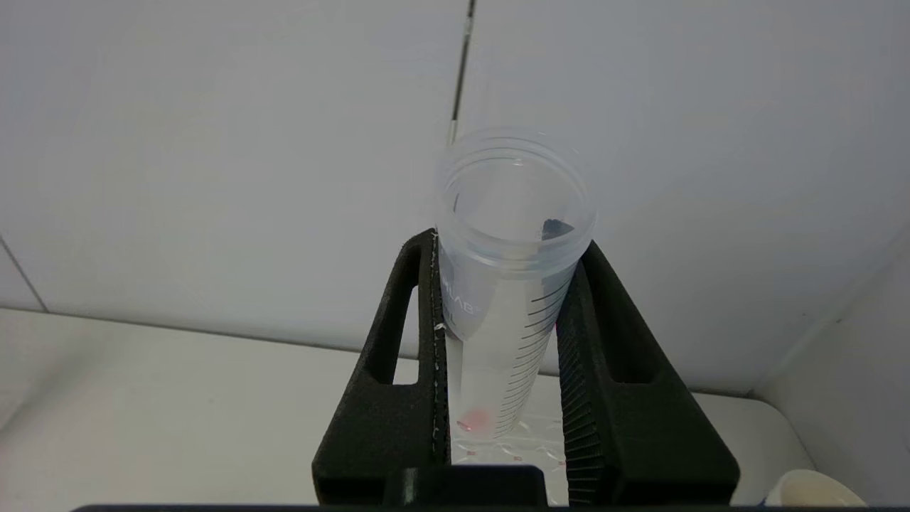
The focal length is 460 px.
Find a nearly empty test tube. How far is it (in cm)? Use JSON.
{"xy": [508, 284], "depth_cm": 7.4}
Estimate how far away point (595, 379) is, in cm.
6.2
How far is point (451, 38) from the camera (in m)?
0.30
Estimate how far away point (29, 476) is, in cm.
36.3
